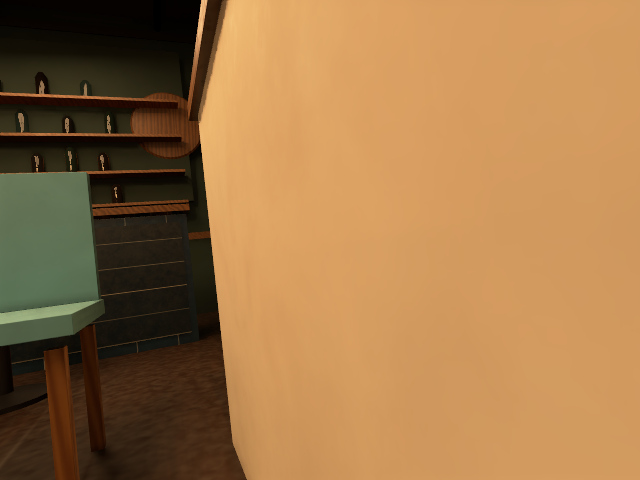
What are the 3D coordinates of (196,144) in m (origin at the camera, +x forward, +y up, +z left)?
(4.589, 1.145, 1.481)

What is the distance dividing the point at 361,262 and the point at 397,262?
5.1cm

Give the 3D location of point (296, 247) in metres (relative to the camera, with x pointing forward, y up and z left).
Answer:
(0.446, -0.009, 0.027)

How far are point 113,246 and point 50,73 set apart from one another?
2675 millimetres

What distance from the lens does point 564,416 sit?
0.155m

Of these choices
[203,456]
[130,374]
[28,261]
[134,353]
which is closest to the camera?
[203,456]

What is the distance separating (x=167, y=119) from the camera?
14.718 ft

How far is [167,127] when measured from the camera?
14.697 feet

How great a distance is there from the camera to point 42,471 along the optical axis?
1167 millimetres

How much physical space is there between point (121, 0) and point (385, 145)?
17.304ft

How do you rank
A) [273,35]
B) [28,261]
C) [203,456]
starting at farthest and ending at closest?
[28,261]
[203,456]
[273,35]

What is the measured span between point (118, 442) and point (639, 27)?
5.299 ft

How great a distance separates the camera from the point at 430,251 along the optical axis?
0.223 metres

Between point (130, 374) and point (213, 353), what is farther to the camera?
point (213, 353)

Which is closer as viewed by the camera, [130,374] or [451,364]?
[451,364]

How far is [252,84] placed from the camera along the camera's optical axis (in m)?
0.561

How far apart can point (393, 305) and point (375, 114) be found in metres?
0.132

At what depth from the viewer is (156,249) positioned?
2.843m

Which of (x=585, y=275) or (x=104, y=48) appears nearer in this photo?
(x=585, y=275)

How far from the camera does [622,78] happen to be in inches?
4.91

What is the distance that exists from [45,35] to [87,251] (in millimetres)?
4307

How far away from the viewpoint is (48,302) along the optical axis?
127.1cm

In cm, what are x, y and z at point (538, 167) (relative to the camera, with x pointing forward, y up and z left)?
(15.5, 2.9, -8.8)
